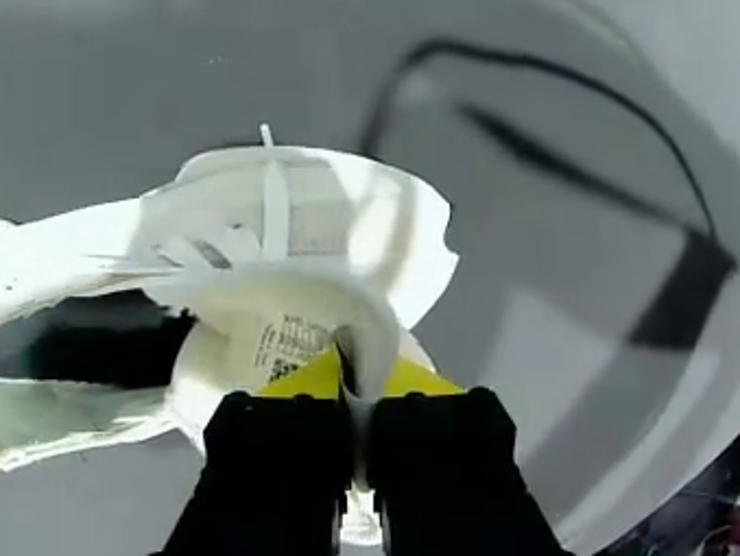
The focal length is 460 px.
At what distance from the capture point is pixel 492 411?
8.9 centimetres

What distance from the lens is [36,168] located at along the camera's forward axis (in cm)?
17.7

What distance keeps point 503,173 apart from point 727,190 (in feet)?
0.87

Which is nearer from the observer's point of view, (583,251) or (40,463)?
(40,463)

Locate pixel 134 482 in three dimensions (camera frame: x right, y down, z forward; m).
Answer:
(-0.132, 0.126, 0.226)

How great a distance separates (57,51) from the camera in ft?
0.55

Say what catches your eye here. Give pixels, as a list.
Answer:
- shoe tongue (273, 330)

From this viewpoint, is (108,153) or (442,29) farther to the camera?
(442,29)

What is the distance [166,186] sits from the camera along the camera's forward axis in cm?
19.5

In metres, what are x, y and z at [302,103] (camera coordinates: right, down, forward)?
(-0.033, -0.083, 0.208)

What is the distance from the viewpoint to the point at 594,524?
1.178 feet

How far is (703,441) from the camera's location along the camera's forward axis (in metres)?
0.40

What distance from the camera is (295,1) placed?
195 mm

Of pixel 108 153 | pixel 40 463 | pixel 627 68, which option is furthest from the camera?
pixel 627 68

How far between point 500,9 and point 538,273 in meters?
0.16

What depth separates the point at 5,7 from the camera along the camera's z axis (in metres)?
0.15

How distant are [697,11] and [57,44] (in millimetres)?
473

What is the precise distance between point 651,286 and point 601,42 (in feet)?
0.60
